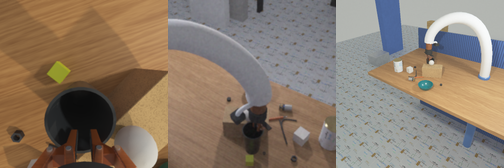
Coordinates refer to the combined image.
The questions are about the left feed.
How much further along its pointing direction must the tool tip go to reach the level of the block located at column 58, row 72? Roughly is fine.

Something like 3 in.

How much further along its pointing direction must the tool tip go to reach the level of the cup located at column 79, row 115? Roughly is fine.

Something like 2 in.

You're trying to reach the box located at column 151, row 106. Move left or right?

Right.

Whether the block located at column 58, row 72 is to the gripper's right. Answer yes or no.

No.

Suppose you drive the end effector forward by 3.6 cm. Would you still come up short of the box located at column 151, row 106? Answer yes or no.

No.

